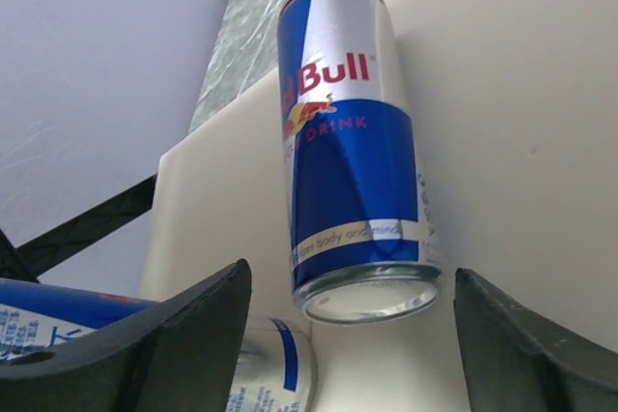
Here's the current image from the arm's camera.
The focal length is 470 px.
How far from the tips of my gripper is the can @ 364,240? 1.5 centimeters
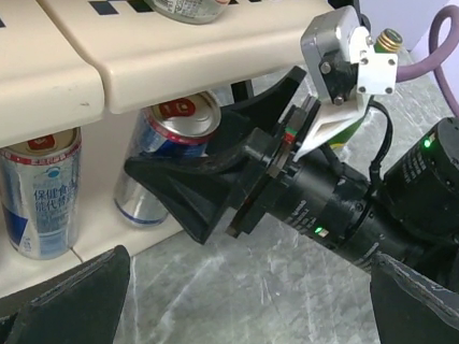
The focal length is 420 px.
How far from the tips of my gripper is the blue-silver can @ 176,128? 15.1 centimeters
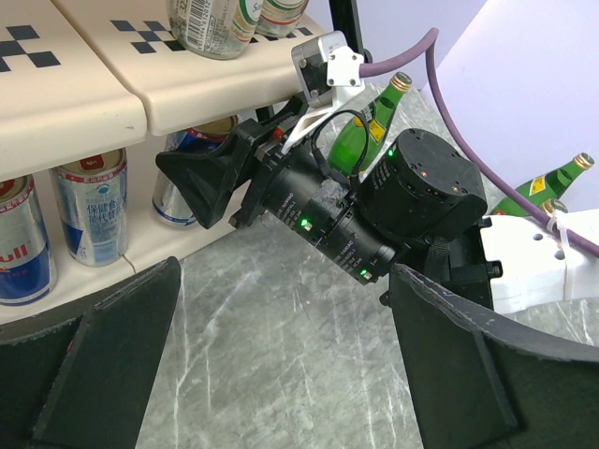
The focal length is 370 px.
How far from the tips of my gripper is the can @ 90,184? 18.1 centimeters
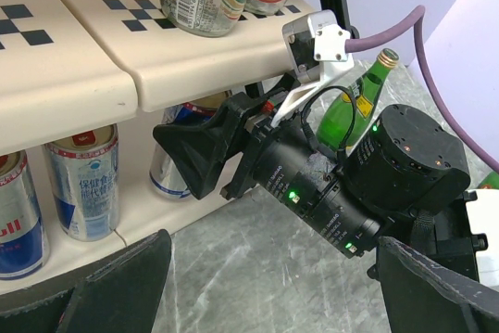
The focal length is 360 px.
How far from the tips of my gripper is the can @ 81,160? 18.4 centimeters
